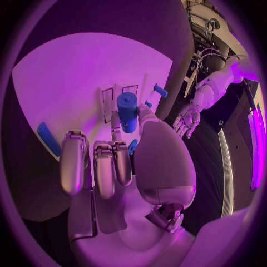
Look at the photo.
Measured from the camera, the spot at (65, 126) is 0.09 metres away.
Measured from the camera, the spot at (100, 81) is 0.10 metres away.
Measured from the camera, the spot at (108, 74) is 0.10 metres away.
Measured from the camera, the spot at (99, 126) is 0.15 metres away.
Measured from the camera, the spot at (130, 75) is 0.14 metres away.
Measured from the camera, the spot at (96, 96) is 0.11 metres away.
